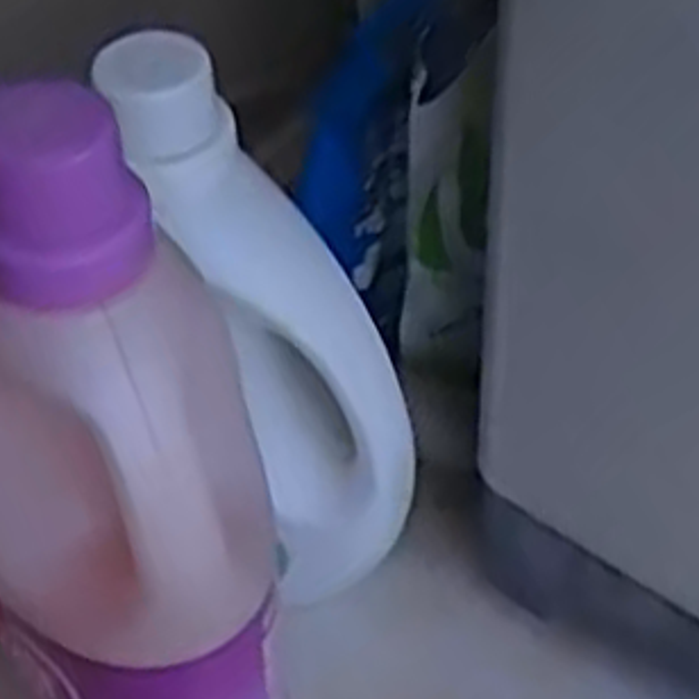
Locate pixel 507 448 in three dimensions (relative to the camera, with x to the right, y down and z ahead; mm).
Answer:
(67, 42, 627)

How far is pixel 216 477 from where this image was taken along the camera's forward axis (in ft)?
1.635

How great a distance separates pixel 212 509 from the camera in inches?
19.76

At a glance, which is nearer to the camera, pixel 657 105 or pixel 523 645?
pixel 657 105

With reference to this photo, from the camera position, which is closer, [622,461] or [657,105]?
[657,105]

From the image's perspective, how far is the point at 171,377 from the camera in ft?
1.570

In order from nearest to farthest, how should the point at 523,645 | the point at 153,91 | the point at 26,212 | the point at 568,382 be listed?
the point at 26,212 < the point at 153,91 < the point at 568,382 < the point at 523,645

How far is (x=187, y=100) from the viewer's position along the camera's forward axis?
21.31 inches

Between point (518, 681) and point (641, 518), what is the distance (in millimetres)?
96

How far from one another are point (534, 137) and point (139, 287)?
6.41 inches

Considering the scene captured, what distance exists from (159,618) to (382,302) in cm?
30.7

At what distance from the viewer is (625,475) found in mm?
639

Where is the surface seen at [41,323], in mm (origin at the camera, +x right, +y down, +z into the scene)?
(-95, -8, 451)

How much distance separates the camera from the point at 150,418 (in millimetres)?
482

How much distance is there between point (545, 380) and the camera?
609 mm

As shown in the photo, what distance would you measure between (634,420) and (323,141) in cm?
19.7

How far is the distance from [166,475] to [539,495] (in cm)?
21.0

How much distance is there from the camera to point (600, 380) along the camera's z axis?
2.000ft

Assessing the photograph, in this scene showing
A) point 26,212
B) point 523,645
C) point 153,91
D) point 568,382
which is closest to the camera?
point 26,212

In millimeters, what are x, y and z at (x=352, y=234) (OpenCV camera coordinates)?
(2, -56, 729)

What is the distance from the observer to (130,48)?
0.537 meters

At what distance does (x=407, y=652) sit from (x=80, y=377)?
0.273 meters

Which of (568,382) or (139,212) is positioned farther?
(568,382)
